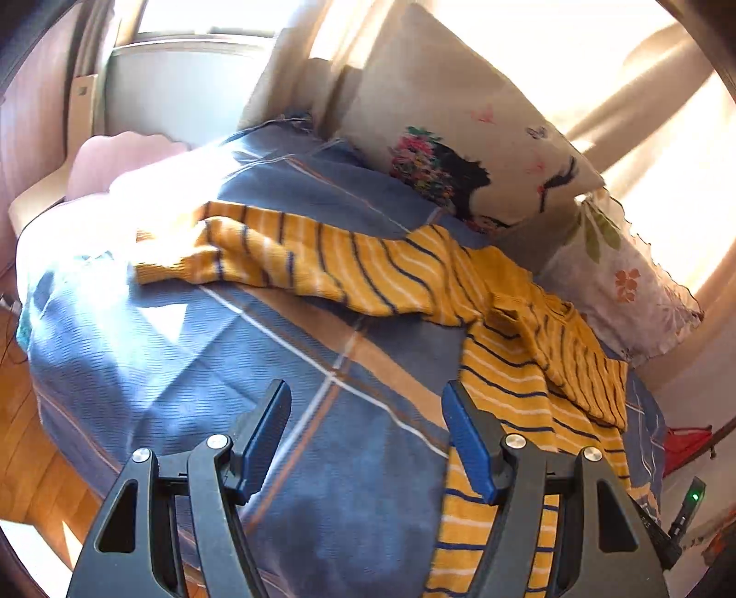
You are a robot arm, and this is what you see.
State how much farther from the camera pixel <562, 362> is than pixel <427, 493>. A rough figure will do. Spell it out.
sixteen centimetres
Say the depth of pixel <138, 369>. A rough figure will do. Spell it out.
thirteen centimetres
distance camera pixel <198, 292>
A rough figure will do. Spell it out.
nineteen centimetres
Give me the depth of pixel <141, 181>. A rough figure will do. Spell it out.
twenty-three centimetres
